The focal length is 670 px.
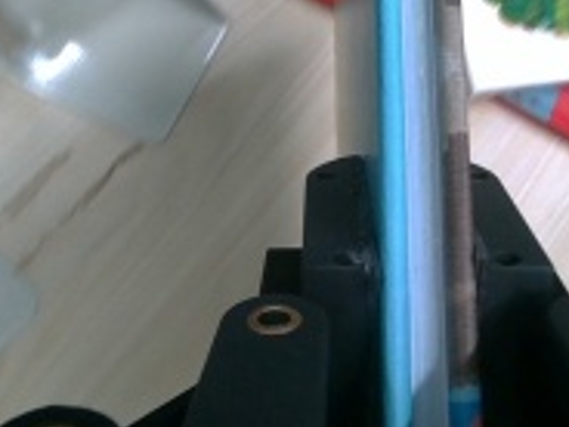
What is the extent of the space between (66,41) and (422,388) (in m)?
0.346

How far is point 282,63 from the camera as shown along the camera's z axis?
0.383m

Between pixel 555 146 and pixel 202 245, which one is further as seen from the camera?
pixel 555 146

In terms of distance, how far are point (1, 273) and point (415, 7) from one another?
31.4 cm

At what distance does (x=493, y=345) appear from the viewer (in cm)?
7.9

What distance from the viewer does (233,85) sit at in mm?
378

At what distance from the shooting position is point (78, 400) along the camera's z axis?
1.122 ft

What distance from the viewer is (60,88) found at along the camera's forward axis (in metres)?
0.367

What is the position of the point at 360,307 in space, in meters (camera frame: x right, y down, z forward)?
(0.009, 0.011, 0.080)

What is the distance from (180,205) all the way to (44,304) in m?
0.082

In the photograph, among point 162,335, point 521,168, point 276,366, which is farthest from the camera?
point 521,168

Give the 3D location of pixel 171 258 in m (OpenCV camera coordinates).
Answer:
(-0.058, 0.023, 0.358)

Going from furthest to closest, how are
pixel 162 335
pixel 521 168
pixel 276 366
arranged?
1. pixel 521 168
2. pixel 162 335
3. pixel 276 366

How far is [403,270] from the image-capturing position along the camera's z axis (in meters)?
0.076

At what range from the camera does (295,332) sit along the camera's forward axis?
0.237ft

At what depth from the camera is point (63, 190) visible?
0.359 m

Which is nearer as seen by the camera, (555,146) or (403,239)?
(403,239)

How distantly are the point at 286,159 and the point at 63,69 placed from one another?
0.130m

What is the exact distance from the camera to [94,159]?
1.191 feet

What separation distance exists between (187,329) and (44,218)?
9.3cm

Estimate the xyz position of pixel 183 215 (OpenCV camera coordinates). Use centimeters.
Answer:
(-5.2, 0.0, 36.2)

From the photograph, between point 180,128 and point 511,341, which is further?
point 180,128

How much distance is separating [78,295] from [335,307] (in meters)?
0.292
